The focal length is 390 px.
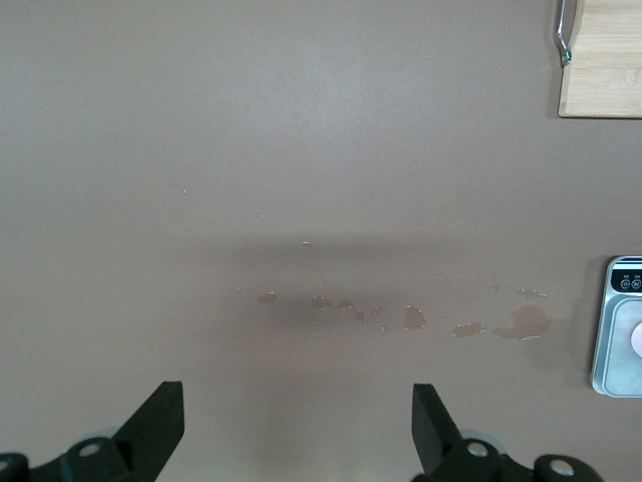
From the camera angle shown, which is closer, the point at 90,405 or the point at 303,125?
the point at 303,125

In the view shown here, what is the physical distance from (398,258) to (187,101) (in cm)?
34.6

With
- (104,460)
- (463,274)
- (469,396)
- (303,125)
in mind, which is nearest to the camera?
(104,460)

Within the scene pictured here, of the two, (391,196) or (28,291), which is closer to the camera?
(391,196)

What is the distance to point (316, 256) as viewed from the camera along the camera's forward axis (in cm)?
53.7

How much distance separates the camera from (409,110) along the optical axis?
49.4 cm

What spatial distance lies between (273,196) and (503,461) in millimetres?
452

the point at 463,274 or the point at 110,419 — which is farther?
the point at 110,419

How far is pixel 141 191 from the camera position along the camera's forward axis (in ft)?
1.71

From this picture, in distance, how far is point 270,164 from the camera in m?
0.51

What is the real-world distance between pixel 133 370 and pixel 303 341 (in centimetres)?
26.0

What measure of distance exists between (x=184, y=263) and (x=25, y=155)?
0.25 meters

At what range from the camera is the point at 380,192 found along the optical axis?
0.52 metres

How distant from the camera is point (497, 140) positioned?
499 millimetres

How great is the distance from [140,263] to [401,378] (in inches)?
16.16

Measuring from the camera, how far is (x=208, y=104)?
497 mm

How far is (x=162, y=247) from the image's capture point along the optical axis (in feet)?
1.77

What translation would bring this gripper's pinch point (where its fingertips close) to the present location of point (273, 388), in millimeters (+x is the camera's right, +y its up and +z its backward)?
(-66, -151, -417)

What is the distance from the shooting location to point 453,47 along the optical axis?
1.566 feet

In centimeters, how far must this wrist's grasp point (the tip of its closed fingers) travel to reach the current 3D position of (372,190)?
38.4

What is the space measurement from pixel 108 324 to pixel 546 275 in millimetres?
628

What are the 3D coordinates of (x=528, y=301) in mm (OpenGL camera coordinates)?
(288, -79, -545)

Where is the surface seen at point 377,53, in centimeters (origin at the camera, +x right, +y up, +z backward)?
(6.7, 23.8, -48.0)

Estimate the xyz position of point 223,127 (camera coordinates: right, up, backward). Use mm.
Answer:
(-131, 153, -502)

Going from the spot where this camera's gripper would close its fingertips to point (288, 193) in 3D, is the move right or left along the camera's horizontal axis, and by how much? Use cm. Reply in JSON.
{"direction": "left", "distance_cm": 3.7}

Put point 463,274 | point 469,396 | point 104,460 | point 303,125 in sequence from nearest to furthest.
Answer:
point 104,460 < point 303,125 < point 463,274 < point 469,396

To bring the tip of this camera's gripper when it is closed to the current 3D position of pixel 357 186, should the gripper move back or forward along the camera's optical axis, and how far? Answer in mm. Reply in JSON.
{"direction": "forward", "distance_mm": 351}
